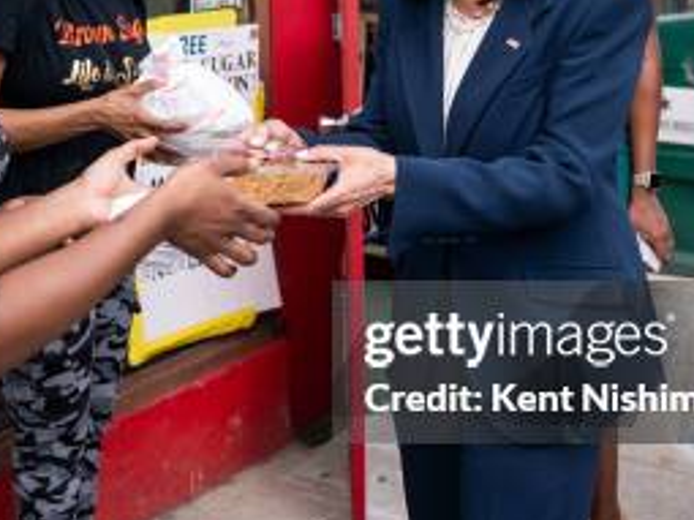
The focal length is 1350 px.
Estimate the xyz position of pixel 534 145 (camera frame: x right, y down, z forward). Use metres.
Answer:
(0.32, -0.20, 2.39)

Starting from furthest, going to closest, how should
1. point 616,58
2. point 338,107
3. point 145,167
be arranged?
1. point 338,107
2. point 145,167
3. point 616,58

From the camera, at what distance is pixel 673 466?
15.7ft

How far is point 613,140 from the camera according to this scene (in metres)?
2.41

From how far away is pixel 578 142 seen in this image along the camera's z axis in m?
2.35

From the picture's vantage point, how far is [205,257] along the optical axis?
6.65ft

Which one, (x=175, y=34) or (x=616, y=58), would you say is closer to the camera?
(x=616, y=58)

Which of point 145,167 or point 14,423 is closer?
point 14,423

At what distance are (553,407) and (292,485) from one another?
2.16 metres

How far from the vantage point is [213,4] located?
171 inches

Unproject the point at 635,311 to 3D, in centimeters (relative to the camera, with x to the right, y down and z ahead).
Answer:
(51, 9, 251)

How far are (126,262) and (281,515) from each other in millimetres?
2691

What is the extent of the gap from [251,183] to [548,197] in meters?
0.50

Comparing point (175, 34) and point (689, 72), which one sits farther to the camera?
point (689, 72)

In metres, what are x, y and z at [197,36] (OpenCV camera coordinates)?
(-0.47, -0.71, 4.24)

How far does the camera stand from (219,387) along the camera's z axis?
437 centimetres

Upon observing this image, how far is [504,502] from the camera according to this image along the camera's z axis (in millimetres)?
2453

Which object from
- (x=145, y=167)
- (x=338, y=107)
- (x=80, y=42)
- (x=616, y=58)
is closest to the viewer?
(x=616, y=58)

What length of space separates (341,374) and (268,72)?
1113 millimetres

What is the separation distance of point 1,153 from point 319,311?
250cm

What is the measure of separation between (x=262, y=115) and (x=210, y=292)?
0.62 meters

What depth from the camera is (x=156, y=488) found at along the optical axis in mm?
4159

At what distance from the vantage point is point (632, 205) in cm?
370
